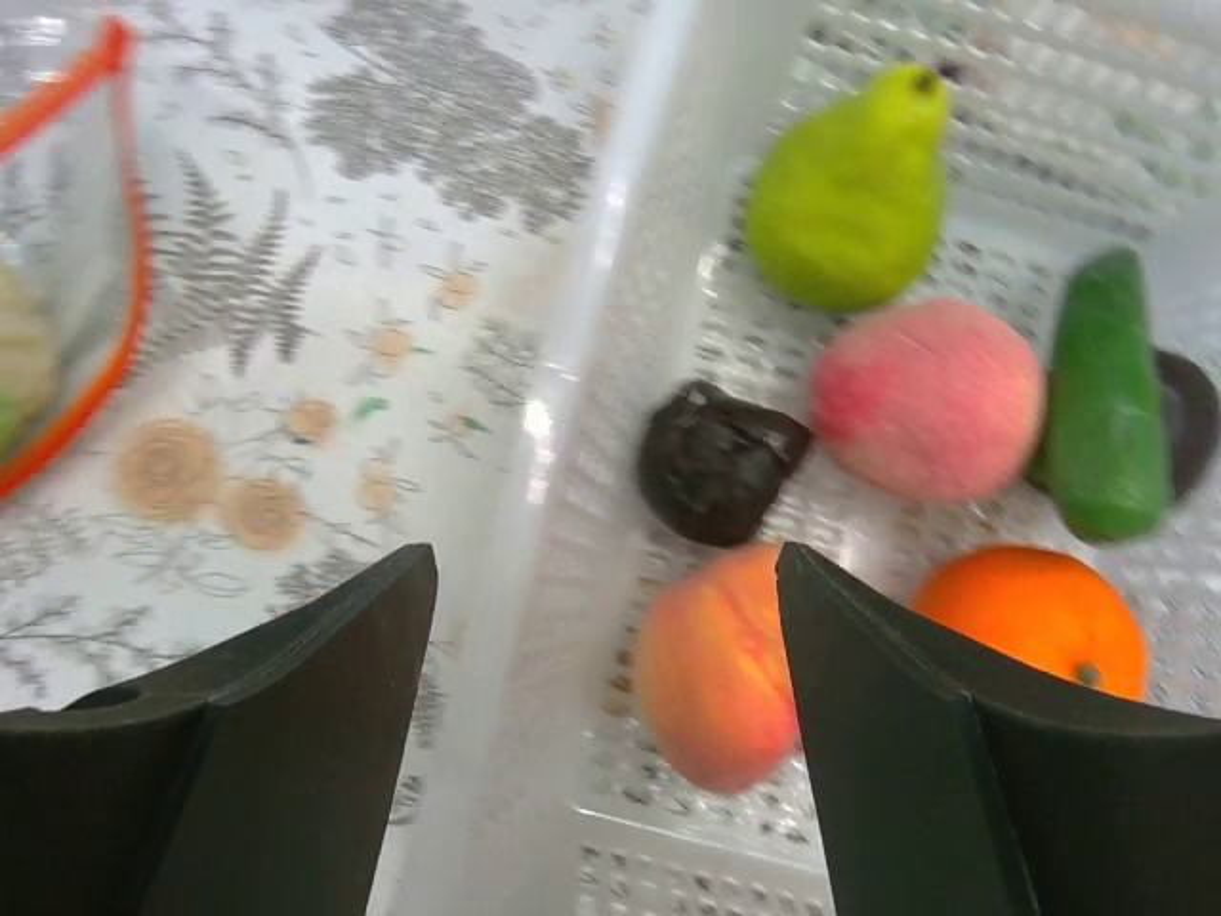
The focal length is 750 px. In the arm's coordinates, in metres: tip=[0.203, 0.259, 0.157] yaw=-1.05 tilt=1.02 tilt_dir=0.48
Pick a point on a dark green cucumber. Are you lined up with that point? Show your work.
Dark green cucumber: pixel (1109, 439)
Where the gripper would land if lowered straight down: (587, 568)
Offset right in the image ≈ 0.152 m
Offset up in the image ≈ 0.036 m
Image right, in the arm's axes = (cos(yaw), sin(yaw)) = (cos(-1.05), sin(-1.05)) = (0.498, -0.867)
Image up, in the arm's axes = (-sin(yaw), cos(yaw)) = (0.867, 0.498)
Move = offset right × image right + offset up × image up = 0.152 × (0.498, -0.867) + 0.036 × (0.867, 0.498) = (0.107, -0.114) m
Target = tip + move = (0.203, 0.259) + (0.107, -0.114) = (0.310, 0.145) m
Length of the move = √(0.107² + (-0.114)²) = 0.156 m
Lined up (within 0.02 m)? 0.156 ≥ 0.02, so no
